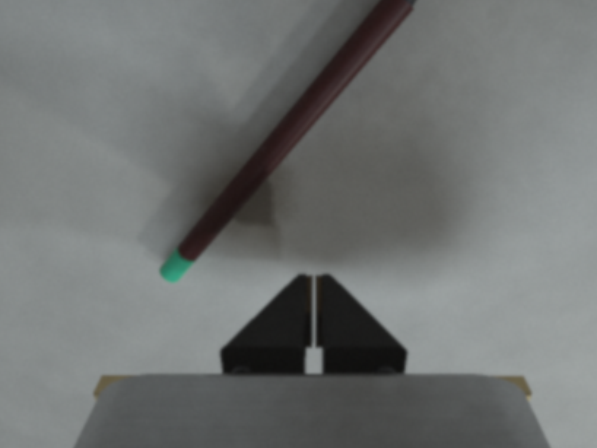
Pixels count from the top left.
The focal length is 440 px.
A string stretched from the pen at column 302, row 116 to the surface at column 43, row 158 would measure 9 centimeters.
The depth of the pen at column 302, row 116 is 13 centimeters.
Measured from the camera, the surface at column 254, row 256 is 17 centimeters away.
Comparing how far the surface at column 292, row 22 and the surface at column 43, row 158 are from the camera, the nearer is the surface at column 292, row 22.
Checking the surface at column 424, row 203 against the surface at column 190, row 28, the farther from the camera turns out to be the surface at column 424, row 203.
